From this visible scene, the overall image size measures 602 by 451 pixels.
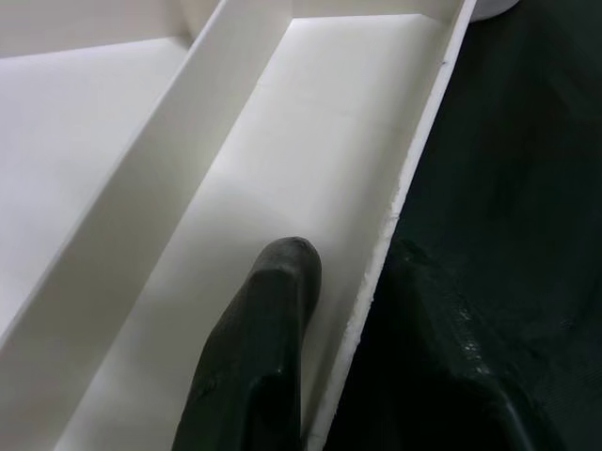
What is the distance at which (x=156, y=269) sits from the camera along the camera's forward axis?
132 millimetres

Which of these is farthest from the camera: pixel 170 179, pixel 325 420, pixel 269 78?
pixel 269 78

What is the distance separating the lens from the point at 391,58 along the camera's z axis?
0.151 meters

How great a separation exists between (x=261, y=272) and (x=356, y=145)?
7.8cm

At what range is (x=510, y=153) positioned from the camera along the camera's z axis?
120mm

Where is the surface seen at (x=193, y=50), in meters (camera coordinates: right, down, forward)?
(-0.036, -0.056, 0.123)

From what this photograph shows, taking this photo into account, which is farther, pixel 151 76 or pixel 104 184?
pixel 151 76

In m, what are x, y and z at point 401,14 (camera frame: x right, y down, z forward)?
(0.041, -0.088, 0.160)

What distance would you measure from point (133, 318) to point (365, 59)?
131 mm

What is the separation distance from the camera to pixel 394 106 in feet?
0.458

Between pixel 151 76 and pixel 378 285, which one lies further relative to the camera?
pixel 151 76

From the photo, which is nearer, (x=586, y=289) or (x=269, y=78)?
(x=586, y=289)

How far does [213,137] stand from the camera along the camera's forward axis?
141 millimetres

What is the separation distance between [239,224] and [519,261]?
0.088 meters

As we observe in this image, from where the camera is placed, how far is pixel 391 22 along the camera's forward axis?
0.523 ft

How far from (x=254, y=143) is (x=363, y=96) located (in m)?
0.046

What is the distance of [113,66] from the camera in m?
0.187

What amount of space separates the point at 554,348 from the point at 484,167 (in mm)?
55

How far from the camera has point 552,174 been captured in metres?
0.116

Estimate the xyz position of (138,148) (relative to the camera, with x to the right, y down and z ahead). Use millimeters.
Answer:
(-47, -21, 109)

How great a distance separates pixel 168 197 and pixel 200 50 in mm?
50

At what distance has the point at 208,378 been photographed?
0.060 metres

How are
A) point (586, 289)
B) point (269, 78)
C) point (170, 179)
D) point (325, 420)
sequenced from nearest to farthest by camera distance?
point (325, 420)
point (586, 289)
point (170, 179)
point (269, 78)
